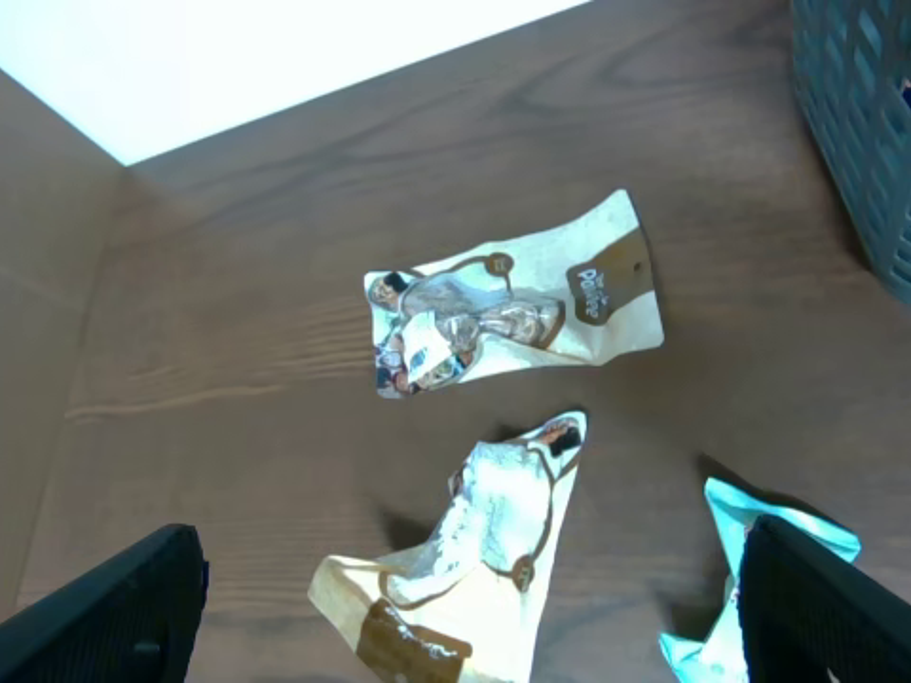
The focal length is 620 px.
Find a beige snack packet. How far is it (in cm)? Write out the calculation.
Position in the image: (539, 300)
Edge pixels: (376, 352), (650, 264)
Apparent size = √((650 - 376)² + (352 - 264)²) = 288 px
Physical size ≈ 21.5 cm
Depth = focal length × physical size / apparent size = 620 × 21.5 / 288 = 46.3 cm
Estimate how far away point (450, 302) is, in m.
0.476
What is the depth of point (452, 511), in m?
0.380
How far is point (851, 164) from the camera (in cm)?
37.7
